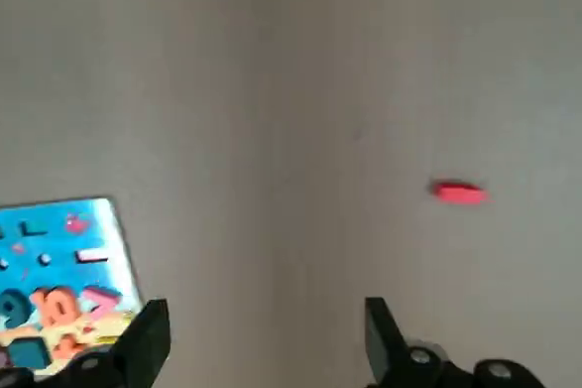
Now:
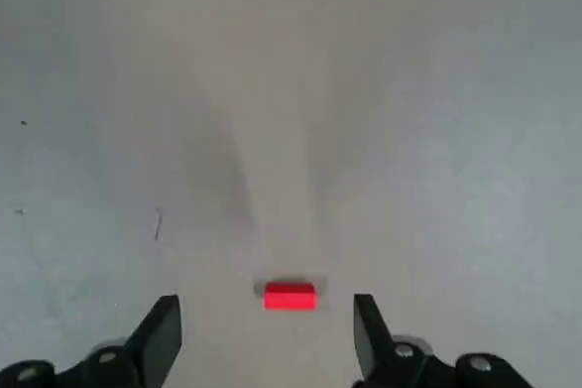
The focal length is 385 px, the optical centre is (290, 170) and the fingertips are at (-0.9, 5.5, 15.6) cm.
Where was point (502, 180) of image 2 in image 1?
out of view
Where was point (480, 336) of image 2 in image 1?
out of view
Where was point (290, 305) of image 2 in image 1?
[460, 199]
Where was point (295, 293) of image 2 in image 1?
[465, 191]
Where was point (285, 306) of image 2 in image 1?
[456, 200]
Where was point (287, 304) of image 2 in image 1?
[457, 198]
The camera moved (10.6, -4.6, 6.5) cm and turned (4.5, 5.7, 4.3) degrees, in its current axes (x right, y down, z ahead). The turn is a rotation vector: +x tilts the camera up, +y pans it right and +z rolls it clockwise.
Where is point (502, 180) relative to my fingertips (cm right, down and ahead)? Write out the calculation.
Match in image 1: out of view, so can't triangulate
Estimated depth ≈ 23.3 cm
Right of the camera = (x − centre x) × depth / focal length = (502 − 290) × 23.3 / 385 = 12.8 cm
Down from the camera = (y − centre y) × depth / focal length = (180 − 170) × 23.3 / 385 = 0.6 cm
Offset = (right, down, depth) − fingertips = (12.8, 0.6, 23.3) − (-0.9, 5.5, 15.6) = (13.7, -4.9, 7.7) cm
Would closing now pinch that exact spot? no
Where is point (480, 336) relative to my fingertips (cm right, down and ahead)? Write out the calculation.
Match in image 1: out of view, so can't triangulate
Estimated depth ≈ 25.2 cm
Right of the camera = (x − centre x) × depth / focal length = (480 − 290) × 25.2 / 385 = 12.4 cm
Down from the camera = (y − centre y) × depth / focal length = (336 − 170) × 25.2 / 385 = 10.9 cm
Offset = (right, down, depth) − fingertips = (12.4, 10.9, 25.2) − (-0.9, 5.5, 15.6) = (13.3, 5.4, 9.6) cm
Would closing now pinch that exact spot? no
